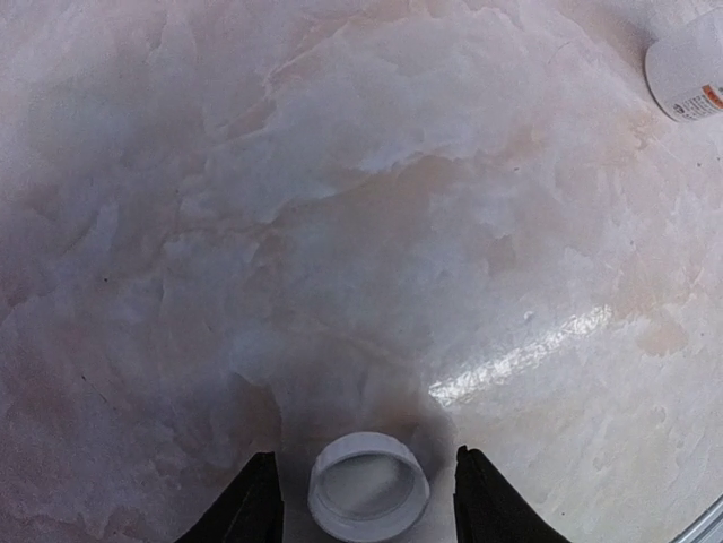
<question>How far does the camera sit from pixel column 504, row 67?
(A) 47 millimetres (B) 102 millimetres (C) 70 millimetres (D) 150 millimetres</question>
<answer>B</answer>
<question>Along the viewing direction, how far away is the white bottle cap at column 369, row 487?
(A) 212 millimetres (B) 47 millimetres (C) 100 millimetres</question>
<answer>C</answer>
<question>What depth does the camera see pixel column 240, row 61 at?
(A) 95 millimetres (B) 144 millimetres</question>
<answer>A</answer>
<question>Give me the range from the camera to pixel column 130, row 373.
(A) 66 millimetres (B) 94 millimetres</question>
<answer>B</answer>
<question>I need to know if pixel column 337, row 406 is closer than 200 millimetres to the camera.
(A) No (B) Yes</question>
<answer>B</answer>
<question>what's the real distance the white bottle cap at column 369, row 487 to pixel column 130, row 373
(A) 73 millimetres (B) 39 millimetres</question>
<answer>A</answer>
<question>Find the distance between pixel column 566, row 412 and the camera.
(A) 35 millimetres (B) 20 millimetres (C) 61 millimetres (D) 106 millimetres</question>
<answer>D</answer>
